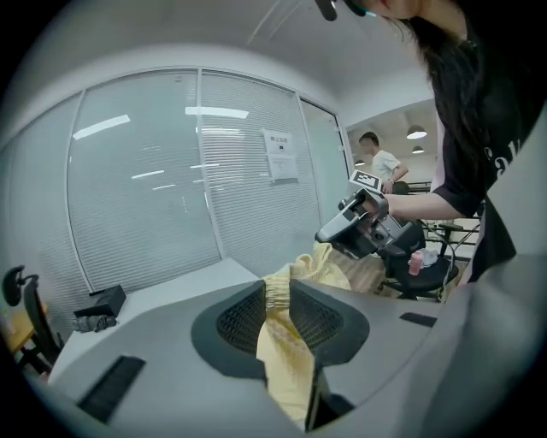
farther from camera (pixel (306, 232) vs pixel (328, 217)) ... pixel (328, 217)
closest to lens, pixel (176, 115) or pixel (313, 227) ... pixel (176, 115)
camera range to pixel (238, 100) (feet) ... 2.8
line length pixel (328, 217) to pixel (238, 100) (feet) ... 5.0
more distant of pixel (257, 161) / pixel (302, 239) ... pixel (302, 239)
